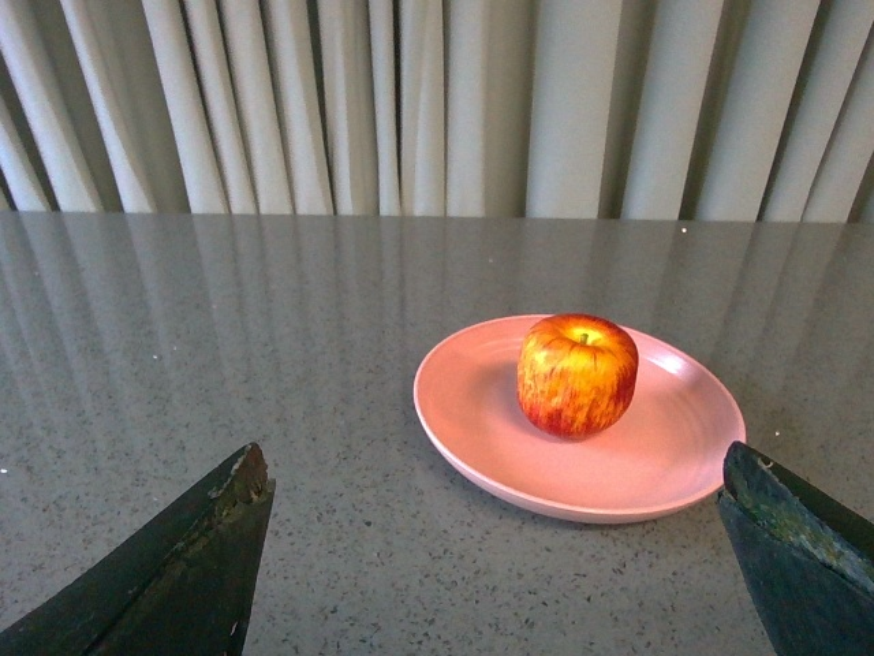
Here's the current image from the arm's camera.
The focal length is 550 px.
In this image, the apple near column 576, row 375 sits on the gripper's right.
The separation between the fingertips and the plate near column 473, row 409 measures 24.9cm.
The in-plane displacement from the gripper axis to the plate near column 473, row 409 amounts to 1.5cm to the right and 14.5cm down.
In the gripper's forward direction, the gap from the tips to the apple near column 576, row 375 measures 16.4cm.
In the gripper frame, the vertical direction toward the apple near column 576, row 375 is down.
